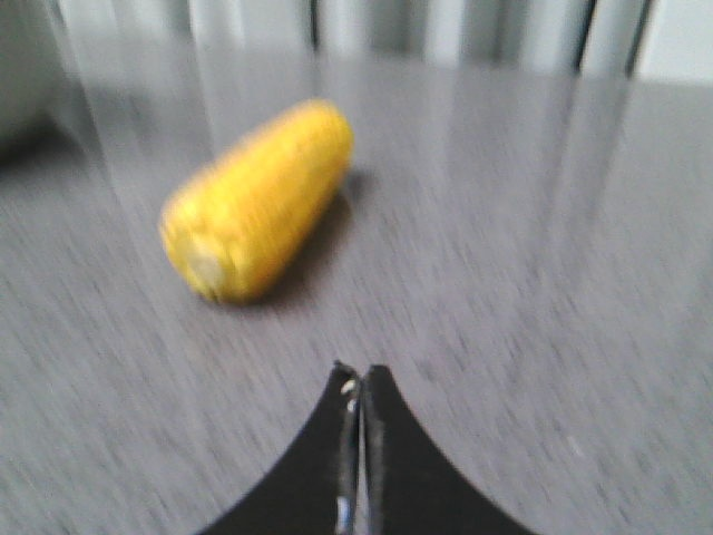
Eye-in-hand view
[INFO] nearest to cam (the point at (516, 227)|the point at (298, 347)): point at (298, 347)
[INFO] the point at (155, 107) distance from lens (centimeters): 47
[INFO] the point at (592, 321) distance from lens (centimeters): 24
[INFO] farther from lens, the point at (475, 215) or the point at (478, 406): point at (475, 215)
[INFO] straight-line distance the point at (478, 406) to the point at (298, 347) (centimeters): 7
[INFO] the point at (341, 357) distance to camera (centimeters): 22
